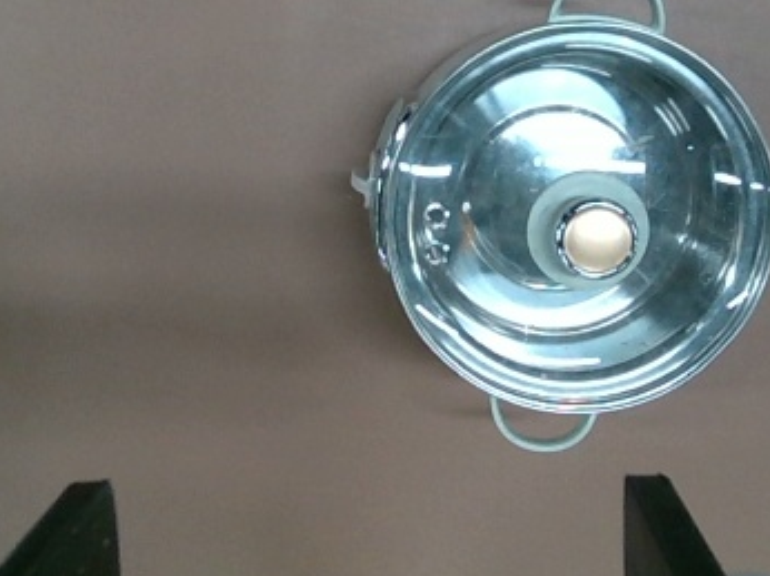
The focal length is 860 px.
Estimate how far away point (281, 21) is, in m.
0.64
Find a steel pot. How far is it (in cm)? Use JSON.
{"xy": [568, 192], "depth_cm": 48.4}
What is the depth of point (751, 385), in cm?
67.1
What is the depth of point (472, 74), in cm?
52.7
